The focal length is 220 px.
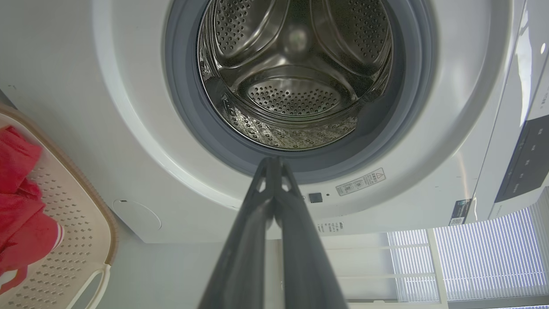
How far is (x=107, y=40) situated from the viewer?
278mm

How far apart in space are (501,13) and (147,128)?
47.7 cm

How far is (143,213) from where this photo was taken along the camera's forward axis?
477 millimetres

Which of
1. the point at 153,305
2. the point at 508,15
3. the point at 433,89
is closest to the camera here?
the point at 508,15

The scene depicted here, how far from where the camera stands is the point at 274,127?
0.728m

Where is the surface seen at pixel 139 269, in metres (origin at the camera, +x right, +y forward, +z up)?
(-0.349, 0.559, -0.297)

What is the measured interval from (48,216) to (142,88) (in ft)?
0.832

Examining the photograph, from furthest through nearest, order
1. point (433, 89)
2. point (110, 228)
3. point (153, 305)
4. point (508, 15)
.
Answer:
point (153, 305) → point (110, 228) → point (433, 89) → point (508, 15)

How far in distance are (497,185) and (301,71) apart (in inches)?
20.39

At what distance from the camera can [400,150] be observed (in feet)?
1.068

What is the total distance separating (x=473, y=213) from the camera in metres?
0.361

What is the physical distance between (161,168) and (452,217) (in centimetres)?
51.3

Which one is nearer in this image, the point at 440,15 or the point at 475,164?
the point at 440,15

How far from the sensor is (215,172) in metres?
0.401

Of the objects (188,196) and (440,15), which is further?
(188,196)

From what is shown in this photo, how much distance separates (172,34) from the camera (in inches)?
10.66

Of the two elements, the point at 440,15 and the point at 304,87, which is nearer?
the point at 440,15

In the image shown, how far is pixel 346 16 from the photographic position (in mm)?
543

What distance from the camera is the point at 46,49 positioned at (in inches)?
11.07

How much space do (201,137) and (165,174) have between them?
4.02 inches

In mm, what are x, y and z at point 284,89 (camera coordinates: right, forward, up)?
(31, 698, 207)

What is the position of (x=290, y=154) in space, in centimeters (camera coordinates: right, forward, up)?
(3.0, 42.0, 0.0)

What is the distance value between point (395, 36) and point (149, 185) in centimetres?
45.8
